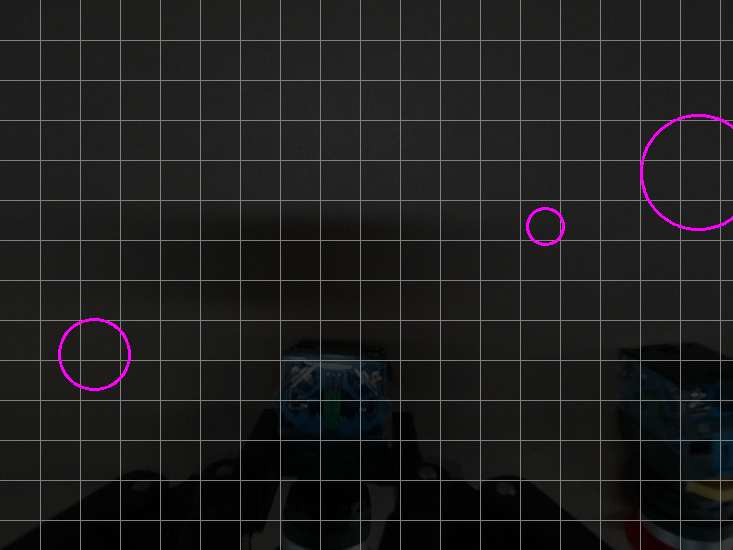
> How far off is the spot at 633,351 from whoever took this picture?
16.9 centimetres
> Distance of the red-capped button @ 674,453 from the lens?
14.5 centimetres
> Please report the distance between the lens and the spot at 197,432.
17.1 centimetres
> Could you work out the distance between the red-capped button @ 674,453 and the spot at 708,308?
6.0 centimetres
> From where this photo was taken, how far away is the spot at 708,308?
17.0 centimetres
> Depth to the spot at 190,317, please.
16.2 centimetres
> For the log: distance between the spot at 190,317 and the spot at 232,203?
4.5 centimetres
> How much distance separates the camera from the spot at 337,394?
13.9 centimetres
